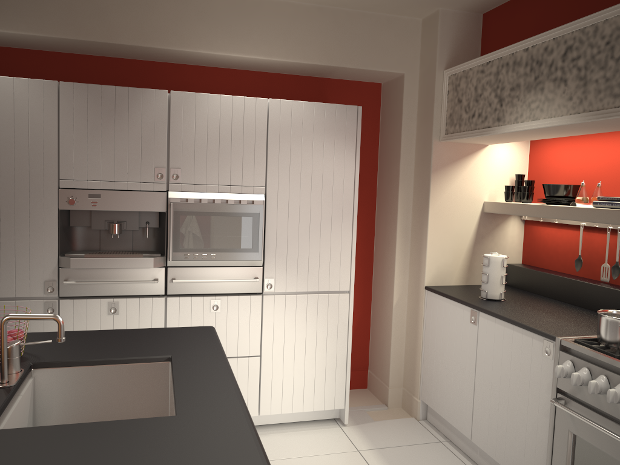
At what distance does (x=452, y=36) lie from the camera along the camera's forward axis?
3.85 metres

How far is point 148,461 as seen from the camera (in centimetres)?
130

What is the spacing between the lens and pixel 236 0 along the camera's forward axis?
3.67 metres

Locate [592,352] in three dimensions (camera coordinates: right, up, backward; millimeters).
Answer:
(1283, -557, -2438)

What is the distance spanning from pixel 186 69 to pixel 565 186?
2793mm

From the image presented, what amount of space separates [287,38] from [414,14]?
0.97 meters

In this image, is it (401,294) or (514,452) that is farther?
(401,294)

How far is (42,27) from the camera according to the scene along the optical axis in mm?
3361

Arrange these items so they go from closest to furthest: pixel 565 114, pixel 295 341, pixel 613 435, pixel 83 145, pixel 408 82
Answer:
pixel 613 435, pixel 565 114, pixel 83 145, pixel 295 341, pixel 408 82

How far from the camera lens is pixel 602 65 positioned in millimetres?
2502

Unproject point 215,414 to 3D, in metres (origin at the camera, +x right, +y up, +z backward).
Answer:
(-0.28, -0.54, -1.58)

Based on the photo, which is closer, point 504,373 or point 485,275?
point 504,373

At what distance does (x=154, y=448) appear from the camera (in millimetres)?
1364

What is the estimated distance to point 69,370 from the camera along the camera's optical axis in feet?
6.53

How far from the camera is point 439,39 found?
3.82m

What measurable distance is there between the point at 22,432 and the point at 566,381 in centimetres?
232

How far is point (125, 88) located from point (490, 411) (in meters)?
2.92

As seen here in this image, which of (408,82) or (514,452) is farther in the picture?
(408,82)

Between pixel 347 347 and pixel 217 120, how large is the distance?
180 cm

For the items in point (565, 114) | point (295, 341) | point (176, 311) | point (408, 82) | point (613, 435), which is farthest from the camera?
point (408, 82)

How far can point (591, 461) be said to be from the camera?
8.08 ft

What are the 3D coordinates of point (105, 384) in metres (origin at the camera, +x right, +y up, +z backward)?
(-0.77, -0.59, -2.03)

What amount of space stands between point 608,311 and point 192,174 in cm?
245
